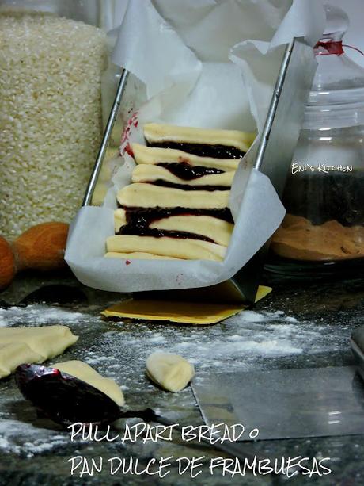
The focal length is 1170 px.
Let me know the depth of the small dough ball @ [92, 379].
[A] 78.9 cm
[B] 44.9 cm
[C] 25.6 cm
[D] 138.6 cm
A
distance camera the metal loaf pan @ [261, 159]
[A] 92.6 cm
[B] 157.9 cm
A
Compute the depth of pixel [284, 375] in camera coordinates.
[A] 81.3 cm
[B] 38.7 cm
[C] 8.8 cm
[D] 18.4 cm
A
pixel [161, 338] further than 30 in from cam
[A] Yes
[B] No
A
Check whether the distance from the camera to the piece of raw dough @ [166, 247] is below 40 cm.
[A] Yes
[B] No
B
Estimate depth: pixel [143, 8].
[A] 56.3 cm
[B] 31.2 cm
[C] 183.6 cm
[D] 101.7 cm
D
